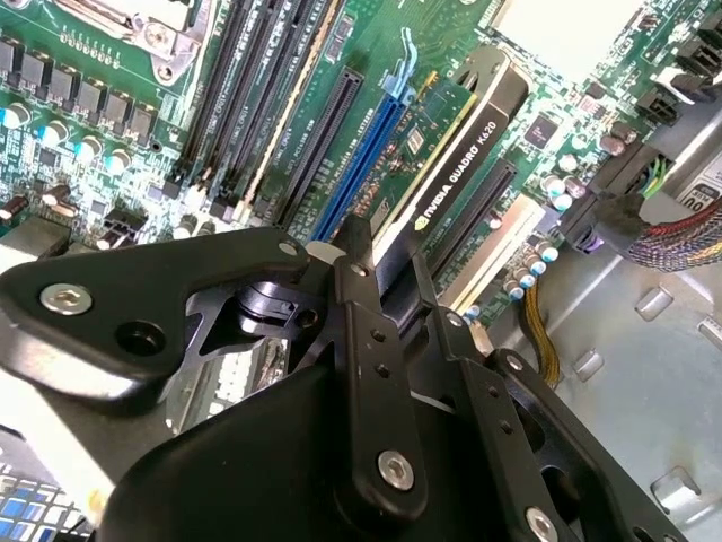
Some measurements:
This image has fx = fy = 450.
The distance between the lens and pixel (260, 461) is 0.063 meters.
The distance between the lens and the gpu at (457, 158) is 0.125 meters.
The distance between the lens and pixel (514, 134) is 0.202 meters.
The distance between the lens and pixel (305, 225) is 0.219 meters.
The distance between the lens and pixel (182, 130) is 0.192 meters.
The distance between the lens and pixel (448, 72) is 0.186 meters.
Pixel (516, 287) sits 0.237 meters from the camera.
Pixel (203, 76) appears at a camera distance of 0.181 meters.
